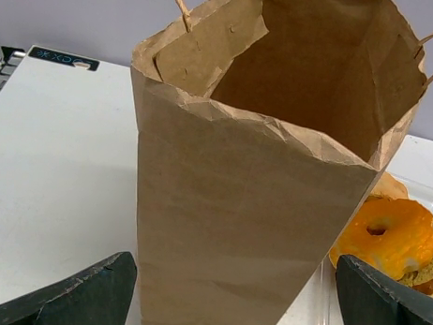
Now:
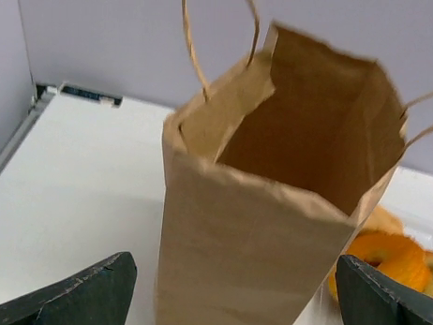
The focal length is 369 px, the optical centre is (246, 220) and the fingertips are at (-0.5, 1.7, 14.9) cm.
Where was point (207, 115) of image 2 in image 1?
[189, 48]
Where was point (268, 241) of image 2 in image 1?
[268, 195]
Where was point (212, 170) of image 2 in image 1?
[195, 102]
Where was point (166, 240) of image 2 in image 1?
[143, 199]
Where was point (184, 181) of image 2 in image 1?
[159, 119]
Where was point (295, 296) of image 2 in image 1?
[300, 263]
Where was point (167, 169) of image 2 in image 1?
[138, 105]
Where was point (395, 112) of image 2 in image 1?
[410, 50]
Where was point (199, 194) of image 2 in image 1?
[179, 136]
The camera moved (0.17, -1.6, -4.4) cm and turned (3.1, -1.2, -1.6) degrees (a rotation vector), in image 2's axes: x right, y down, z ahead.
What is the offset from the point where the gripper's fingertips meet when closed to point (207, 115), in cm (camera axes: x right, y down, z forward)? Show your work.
In image 1: (189, 48)
Lens distortion: small
Corrected for the turn = (189, 48) rotated by (-3.1, 1.2, 1.6) degrees = (203, 71)
Disparity in y = 71 - 115 = -44 px
Pixels from centre = 71 - 220 = -149 px
Depth = (focal length * move down - pixels from centre * move ahead) / disparity = (369 * (-1.6) - (-149) * (-4.4)) / (-44) = (-590.4 - 655.6) / (-44) = -1246 / (-44) = 28.3 cm
Right of the camera = (x - centre x) * depth / focal length = (207 - 246) * 28.3 / 369 = -3.0 cm
Down from the camera = (y - centre y) * depth / focal length = (115 - 220) * 28.3 / 369 = -8.1 cm
Offset = (right, down, depth) - fingertips = (-3.0, -8.1, 28.3) - (-0.5, 1.7, 14.9) = (-2.5, -9.8, 13.4) cm
Would the fingertips close on that exact spot? no
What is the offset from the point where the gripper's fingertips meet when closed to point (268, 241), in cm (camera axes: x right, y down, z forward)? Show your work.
In image 1: (268, 195)
Lens distortion: small
Corrected for the turn = (268, 195) rotated by (-3.1, 1.2, 1.6) degrees = (276, 216)
Disparity in y = 216 - 241 = -25 px
Pixels from centre = 216 - 220 = -4 px
Depth = (focal length * move down - pixels from centre * move ahead) / disparity = (369 * (-1.6) - (-4) * (-4.4)) / (-25) = (-590.4 - 17.6) / (-25) = -608 / (-25) = 24.3 cm
Right of the camera = (x - centre x) * depth / focal length = (268 - 246) * 24.3 / 369 = 1.4 cm
Down from the camera = (y - centre y) * depth / focal length = (241 - 220) * 24.3 / 369 = 1.4 cm
Offset = (right, down, depth) - fingertips = (1.4, 1.4, 24.3) - (-0.5, 1.7, 14.9) = (1.9, -0.3, 9.4) cm
Would the fingertips close on that exact spot? no
